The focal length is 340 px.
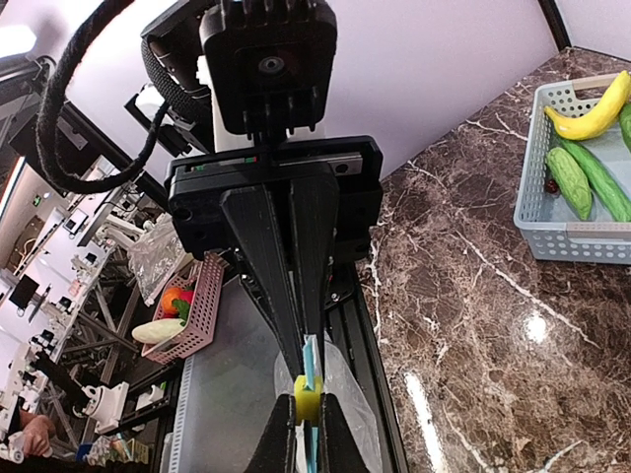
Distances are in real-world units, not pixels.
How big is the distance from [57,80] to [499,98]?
770mm

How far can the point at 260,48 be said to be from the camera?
7.9cm

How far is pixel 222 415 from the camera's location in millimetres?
560

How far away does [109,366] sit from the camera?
2832mm

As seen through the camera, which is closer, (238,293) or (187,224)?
(187,224)

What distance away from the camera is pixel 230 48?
77 millimetres

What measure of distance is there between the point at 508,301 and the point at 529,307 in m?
0.03

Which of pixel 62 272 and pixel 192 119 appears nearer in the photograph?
pixel 192 119

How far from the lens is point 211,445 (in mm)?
519

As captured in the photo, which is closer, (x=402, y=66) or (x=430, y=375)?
(x=430, y=375)

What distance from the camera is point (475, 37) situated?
587 mm

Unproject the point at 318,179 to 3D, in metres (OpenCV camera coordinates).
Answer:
(0.005, -0.023, 0.133)

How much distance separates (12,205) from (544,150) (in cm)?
552.3

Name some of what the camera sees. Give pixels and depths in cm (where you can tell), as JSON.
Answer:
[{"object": "light-blue slotted plastic basket", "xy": [582, 241], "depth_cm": 27.9}, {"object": "yellow banana", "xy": [593, 123]}]

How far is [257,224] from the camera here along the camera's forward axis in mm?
125

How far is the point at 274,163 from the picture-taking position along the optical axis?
142 millimetres

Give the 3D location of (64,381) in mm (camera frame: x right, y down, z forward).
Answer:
(-687, 411, 728)

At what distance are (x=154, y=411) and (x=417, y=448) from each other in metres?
0.64
